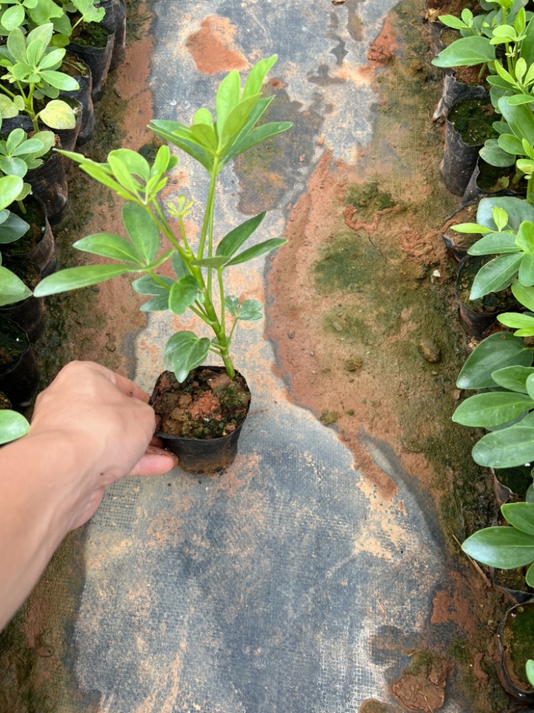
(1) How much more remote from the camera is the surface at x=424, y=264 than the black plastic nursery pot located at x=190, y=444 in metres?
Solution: 0.180
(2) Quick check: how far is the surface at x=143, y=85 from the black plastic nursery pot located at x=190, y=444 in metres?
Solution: 0.527
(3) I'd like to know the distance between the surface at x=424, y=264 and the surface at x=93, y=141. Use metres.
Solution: 0.426
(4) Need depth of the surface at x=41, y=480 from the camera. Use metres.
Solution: 0.541
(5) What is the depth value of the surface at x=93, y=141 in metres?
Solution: 0.996
